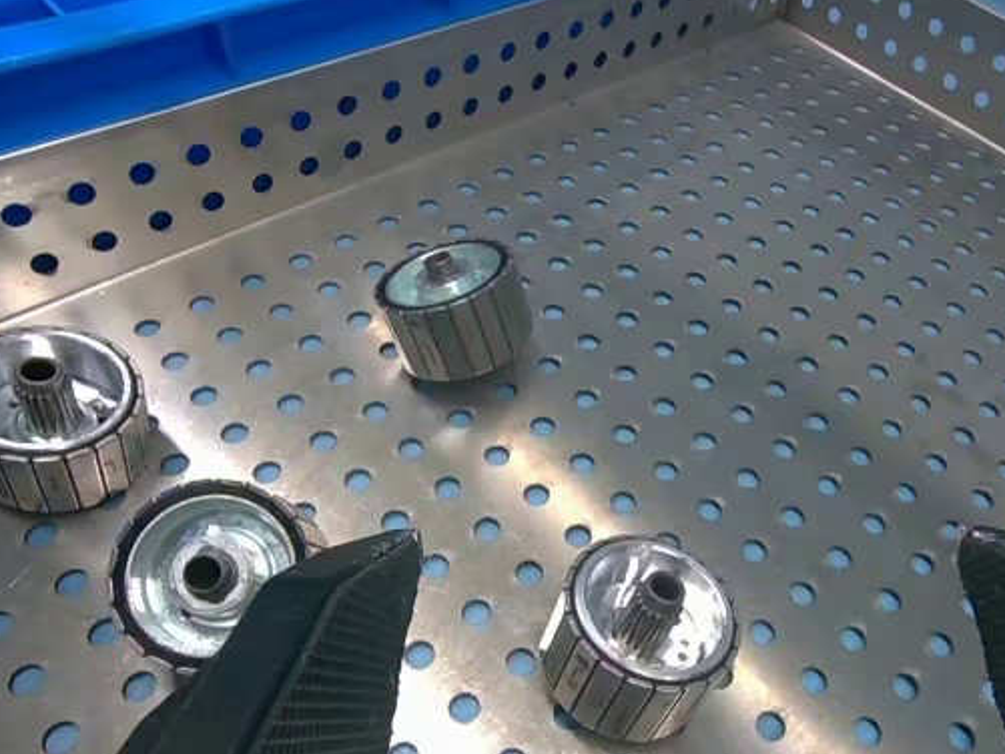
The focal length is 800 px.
Quick one: depth of the metal roller at column 456, row 309? Give it in mm. A rough figure will do. Return JSON.
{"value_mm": 210}
how wide the metal roller at column 456, row 309 is? Give it in mm. A rough figure will do. Return JSON.
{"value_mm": 37}
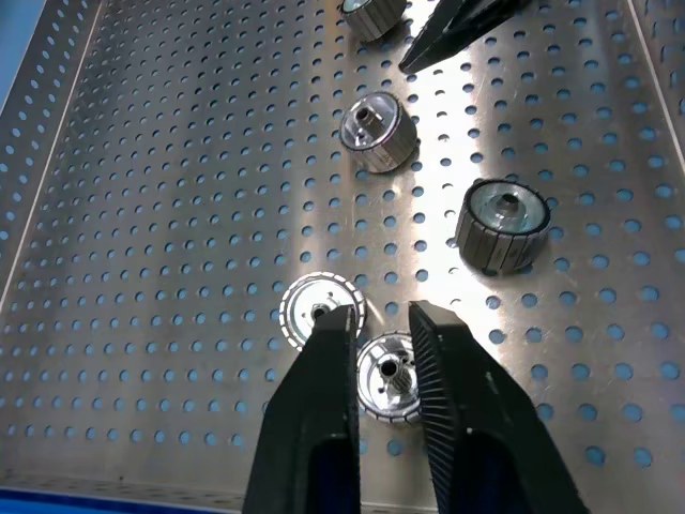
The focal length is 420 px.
Quick one: depth of the metal roller at column 503, row 227? Give it in mm. A rough figure will do. Return JSON.
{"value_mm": 174}
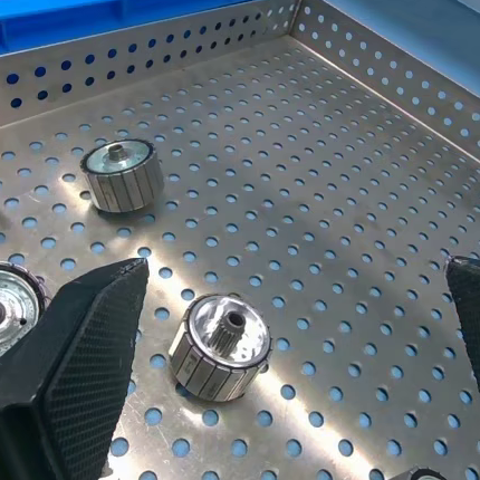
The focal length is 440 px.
Quick one: depth of the metal roller at column 124, row 174? Give it in mm. A rough figure will do. Return JSON.
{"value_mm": 224}
